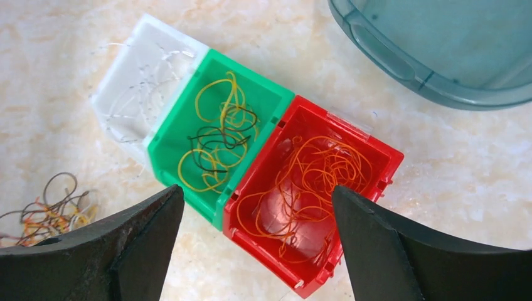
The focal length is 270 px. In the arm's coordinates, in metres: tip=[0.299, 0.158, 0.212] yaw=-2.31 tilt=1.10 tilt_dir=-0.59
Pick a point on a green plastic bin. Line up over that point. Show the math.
Green plastic bin: pixel (268, 97)
Where the gripper would land: (305, 201)
Error right in the picture: about -0.028 m
Error up in the picture: about 0.111 m
Picture right, in the arm's axes = (cos(yaw), sin(yaw)) = (cos(-2.31), sin(-2.31)) = (-0.674, -0.739)
Picture up, in the arm's axes = (-sin(yaw), cos(yaw)) = (0.739, -0.674)
Move = error right * picture right + error up * picture up = -0.028 * (-0.674, -0.739) + 0.111 * (0.739, -0.674) = (0.101, -0.054) m
New position = tip + move = (0.299, 0.158) + (0.101, -0.054) = (0.400, 0.104) m
Length of the move = sqrt(0.101^2 + (-0.054)^2) = 0.115 m
Lined up already (within 0.02 m)? 0.115 >= 0.02, so no
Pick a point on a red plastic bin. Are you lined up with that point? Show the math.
Red plastic bin: pixel (307, 121)
Where the gripper would land: (305, 201)
Error right in the picture: about 0.012 m
Error up in the picture: about 0.082 m
Picture right, in the arm's axes = (cos(yaw), sin(yaw)) = (cos(-2.31), sin(-2.31)) = (-0.674, -0.739)
Picture up, in the arm's axes = (-sin(yaw), cos(yaw)) = (0.739, -0.674)
Move = error right * picture right + error up * picture up = 0.012 * (-0.674, -0.739) + 0.082 * (0.739, -0.674) = (0.053, -0.064) m
New position = tip + move = (0.299, 0.158) + (0.053, -0.064) = (0.352, 0.094) m
Length of the move = sqrt(0.053^2 + (-0.064)^2) = 0.083 m
Lined up (within 0.02 m)? 0.083 >= 0.02, so no
